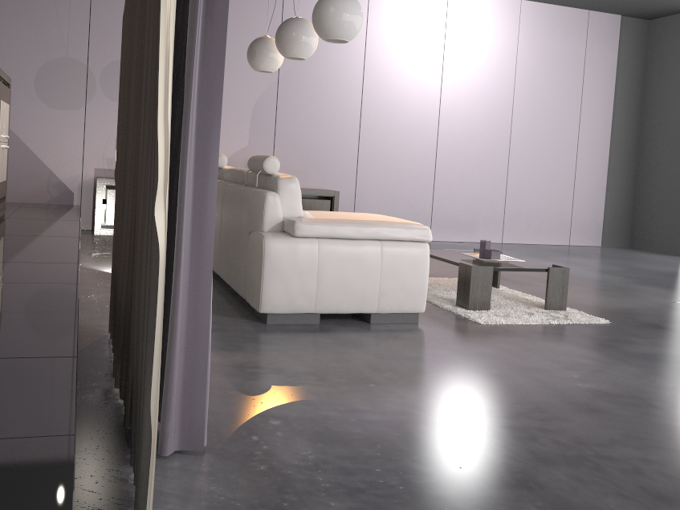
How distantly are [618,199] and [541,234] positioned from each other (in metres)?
1.27

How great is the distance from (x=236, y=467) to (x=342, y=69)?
655cm

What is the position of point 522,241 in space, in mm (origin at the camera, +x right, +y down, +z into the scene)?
(2287, -177, 9042)

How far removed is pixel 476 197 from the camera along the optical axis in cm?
873

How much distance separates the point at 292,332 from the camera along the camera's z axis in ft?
11.5

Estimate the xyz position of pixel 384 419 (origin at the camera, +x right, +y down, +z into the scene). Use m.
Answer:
(0.15, 0.54, 2.39)

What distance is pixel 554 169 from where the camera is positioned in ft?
29.7

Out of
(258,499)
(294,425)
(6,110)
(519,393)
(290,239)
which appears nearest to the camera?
(258,499)

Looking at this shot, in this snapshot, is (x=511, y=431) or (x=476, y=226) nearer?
(x=511, y=431)

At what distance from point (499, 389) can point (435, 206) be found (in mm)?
5859

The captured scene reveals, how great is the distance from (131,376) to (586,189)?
323 inches

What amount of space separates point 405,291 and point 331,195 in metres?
3.94

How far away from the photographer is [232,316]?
3.76 metres

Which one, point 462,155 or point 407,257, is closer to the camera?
point 407,257

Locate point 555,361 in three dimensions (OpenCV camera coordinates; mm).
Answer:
(981, 482, 3321)

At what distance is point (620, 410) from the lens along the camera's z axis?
2.68 meters

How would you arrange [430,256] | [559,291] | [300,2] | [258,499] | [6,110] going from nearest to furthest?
[258,499], [559,291], [430,256], [6,110], [300,2]

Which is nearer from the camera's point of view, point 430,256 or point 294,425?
point 294,425

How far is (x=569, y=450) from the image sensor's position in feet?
7.41

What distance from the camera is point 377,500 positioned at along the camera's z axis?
1820 mm

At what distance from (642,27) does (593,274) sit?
4.46 meters

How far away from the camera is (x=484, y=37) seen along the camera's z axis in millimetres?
8473

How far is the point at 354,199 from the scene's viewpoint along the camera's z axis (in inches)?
322
